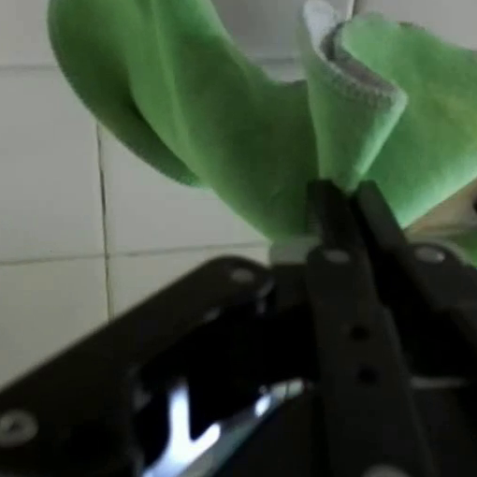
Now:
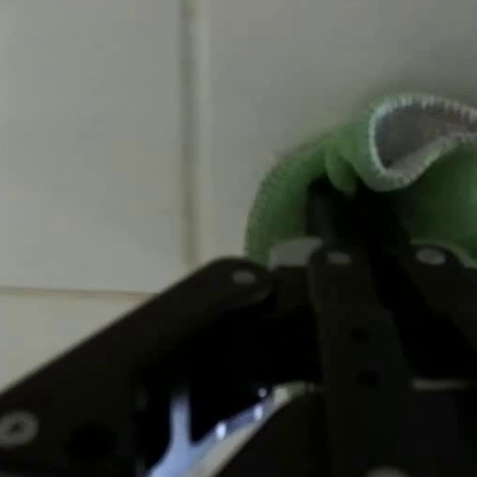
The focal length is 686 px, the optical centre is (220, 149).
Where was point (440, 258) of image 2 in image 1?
on the gripper
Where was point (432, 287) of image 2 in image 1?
on the gripper
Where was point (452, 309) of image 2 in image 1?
on the gripper
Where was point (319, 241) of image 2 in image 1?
on the gripper
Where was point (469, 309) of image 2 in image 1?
on the gripper
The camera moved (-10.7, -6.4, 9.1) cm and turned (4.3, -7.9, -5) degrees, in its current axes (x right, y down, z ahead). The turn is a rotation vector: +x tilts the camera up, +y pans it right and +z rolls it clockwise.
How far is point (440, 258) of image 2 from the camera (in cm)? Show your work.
Same point in image 1: it moves with the camera, so can't triangulate
Depth ≈ 12.7 cm
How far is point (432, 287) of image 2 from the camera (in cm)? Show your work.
Same point in image 1: it moves with the camera, so can't triangulate
Depth ≈ 11.6 cm
